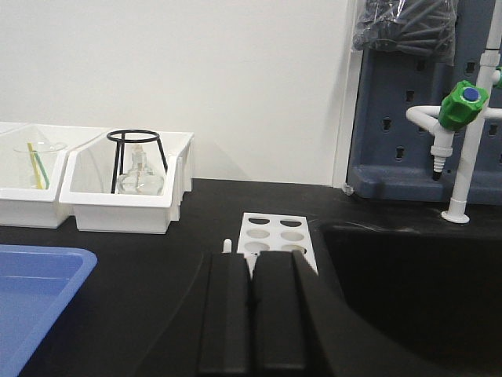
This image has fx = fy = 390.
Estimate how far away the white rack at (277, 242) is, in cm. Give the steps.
Physical size ≈ 6.9 cm
Opposite edges: (239, 241), (311, 243)
Size in pixels = sqrt((311 - 239)^2 + (243 - 241)^2) = 72 px
Depth = focal length * physical size / size in pixels = 390 * 6.9 / 72 = 37.4 cm
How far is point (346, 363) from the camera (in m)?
0.065
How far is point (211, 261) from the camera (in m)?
0.110
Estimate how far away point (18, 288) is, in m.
0.436
